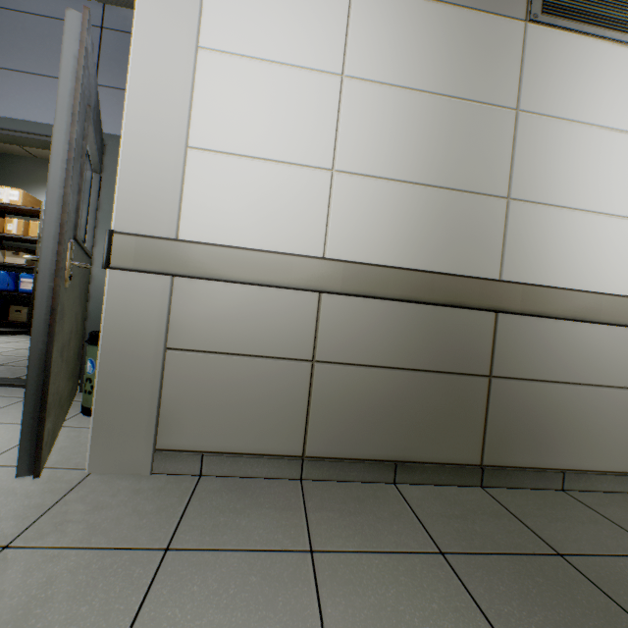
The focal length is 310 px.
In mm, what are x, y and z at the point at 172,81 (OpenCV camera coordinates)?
(-683, -1118, 1513)

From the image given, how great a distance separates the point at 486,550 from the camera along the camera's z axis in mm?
1229

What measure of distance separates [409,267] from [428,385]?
2.13 feet

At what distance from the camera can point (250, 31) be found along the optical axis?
1587 millimetres

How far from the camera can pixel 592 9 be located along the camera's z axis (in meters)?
1.80

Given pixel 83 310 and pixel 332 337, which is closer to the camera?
pixel 332 337

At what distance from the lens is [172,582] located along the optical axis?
95cm

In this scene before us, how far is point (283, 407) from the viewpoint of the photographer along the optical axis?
5.32 feet

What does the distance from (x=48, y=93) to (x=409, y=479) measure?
3.96m

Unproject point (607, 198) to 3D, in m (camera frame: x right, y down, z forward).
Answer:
(1.72, -0.67, 1.84)

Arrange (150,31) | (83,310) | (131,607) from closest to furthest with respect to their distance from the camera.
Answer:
(131,607)
(150,31)
(83,310)

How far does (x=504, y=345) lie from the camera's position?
1766 mm

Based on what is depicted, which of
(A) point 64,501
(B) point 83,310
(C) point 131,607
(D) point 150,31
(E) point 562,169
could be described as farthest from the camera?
(B) point 83,310

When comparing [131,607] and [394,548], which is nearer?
[131,607]

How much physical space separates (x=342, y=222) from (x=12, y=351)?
468 cm

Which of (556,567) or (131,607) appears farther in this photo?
(556,567)

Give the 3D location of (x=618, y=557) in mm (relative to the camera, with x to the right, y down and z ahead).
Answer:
(1232, 986, 1270)

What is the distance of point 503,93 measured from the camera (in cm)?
175

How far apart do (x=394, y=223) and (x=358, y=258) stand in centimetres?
28

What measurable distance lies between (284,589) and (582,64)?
2937 millimetres

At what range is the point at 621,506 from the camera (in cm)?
168

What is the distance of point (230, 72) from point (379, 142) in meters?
0.83

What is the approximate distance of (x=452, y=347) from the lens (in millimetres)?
1729
